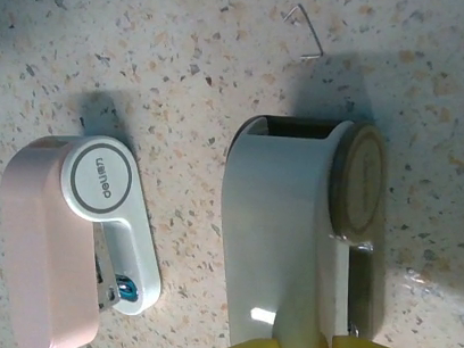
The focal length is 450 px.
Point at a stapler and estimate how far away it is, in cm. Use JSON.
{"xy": [80, 261], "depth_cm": 13.1}
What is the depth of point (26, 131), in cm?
17.1
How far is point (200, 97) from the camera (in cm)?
12.4
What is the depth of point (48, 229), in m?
0.122
